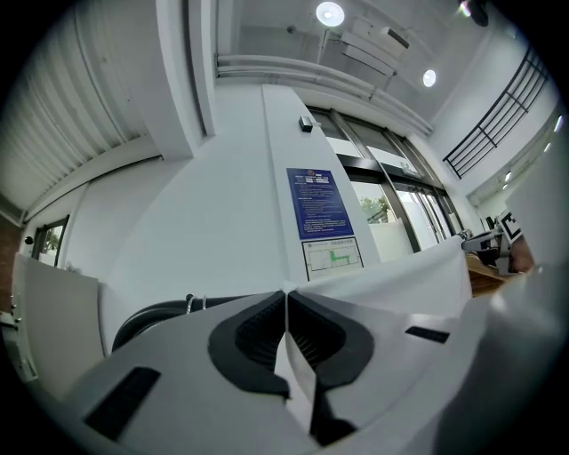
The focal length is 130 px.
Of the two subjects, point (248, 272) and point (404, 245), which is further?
point (404, 245)

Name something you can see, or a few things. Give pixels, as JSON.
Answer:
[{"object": "cloth", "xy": [391, 285]}]

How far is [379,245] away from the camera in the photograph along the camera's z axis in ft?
3.400

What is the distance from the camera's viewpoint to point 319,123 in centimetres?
110.8

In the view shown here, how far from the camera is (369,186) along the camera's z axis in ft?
4.706

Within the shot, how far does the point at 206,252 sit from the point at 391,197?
1.848m

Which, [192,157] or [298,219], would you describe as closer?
[298,219]

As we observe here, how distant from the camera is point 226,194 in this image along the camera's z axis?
2.137 feet

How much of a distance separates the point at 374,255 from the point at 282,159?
2.572 ft

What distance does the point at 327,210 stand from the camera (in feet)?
2.250

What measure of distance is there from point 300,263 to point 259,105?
1663 mm

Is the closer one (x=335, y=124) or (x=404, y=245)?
(x=404, y=245)

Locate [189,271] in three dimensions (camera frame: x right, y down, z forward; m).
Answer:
(-0.393, 0.187, 0.478)

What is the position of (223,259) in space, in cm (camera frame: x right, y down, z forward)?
(-25.1, 13.8, 52.1)

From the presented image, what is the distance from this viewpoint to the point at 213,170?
710mm

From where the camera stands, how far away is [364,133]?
225.6 cm

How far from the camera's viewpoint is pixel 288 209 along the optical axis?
0.653 meters

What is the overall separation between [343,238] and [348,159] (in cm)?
118.4
